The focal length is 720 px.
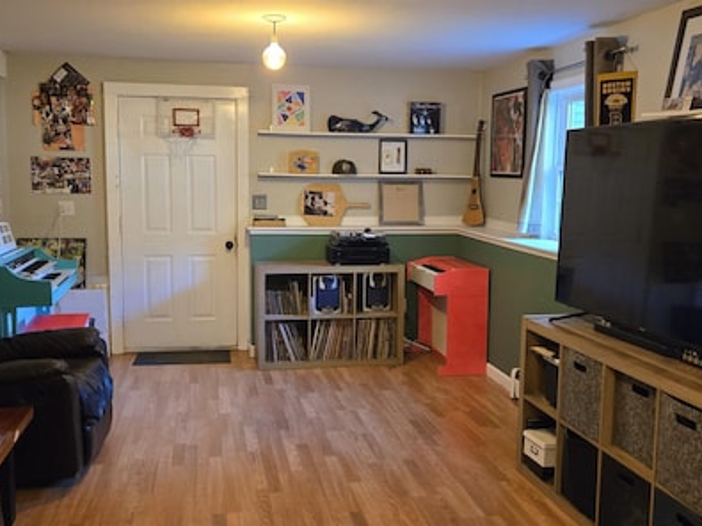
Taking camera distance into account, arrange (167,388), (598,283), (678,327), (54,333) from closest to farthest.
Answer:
(678,327) → (598,283) → (54,333) → (167,388)

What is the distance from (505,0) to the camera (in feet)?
10.7

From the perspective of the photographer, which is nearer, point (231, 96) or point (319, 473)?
point (319, 473)

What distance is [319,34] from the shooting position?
4.04 metres

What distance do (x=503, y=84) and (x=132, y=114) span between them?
2.65 m

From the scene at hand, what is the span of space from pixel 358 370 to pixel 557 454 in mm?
2093

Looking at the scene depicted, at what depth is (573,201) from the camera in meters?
3.20

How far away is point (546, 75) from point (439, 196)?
1.44m

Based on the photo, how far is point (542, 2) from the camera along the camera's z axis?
3271mm

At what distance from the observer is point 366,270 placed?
16.5ft

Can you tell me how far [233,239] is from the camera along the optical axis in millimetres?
5338

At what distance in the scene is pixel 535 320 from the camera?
327cm

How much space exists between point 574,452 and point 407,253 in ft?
8.78

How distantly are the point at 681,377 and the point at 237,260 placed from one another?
11.7 feet

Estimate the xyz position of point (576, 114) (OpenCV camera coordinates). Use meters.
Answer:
(1.36, -0.90, 4.37)

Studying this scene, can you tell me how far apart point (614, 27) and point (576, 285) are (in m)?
1.50

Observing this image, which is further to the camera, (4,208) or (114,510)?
(4,208)

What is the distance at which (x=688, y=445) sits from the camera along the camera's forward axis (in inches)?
89.9

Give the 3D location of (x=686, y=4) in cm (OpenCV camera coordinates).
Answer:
(149, -115, 322)

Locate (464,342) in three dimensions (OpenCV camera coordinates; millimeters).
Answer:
(767, 535, 4866)

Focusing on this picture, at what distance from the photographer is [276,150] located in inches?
209

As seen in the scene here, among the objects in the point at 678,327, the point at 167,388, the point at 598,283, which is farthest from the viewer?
the point at 167,388
